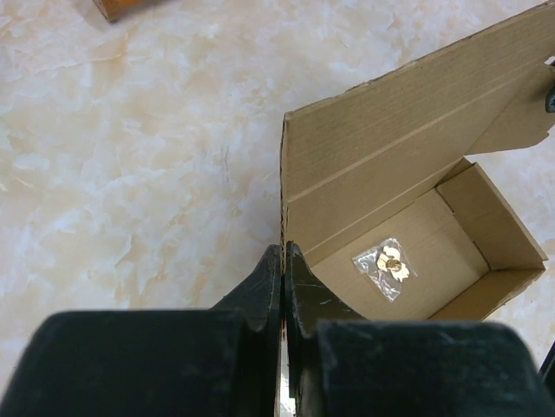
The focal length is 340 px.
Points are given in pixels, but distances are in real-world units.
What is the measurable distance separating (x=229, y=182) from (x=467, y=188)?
197mm

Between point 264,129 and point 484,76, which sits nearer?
point 484,76

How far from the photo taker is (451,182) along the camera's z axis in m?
0.28

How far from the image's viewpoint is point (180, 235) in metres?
0.27

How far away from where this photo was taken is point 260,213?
0.28 meters

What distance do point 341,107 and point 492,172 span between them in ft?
0.97

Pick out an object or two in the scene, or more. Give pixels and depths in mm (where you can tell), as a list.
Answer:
- box [408,261]: 283 mm
- small clear bag [388,263]

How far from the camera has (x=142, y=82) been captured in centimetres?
29.8

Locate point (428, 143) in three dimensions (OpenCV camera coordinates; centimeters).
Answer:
(7.4, -3.3, 17.0)

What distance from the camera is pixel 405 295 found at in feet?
0.90

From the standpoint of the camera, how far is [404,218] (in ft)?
0.96

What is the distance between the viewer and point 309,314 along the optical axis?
75mm

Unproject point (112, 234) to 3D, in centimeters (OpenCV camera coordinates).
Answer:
(-13.0, 1.9, 25.8)

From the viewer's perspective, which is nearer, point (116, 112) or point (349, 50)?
point (116, 112)

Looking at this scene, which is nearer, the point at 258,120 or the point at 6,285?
the point at 6,285

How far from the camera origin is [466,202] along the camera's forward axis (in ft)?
0.93

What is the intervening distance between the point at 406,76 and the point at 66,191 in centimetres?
26.0

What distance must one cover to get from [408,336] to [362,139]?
10.0 cm
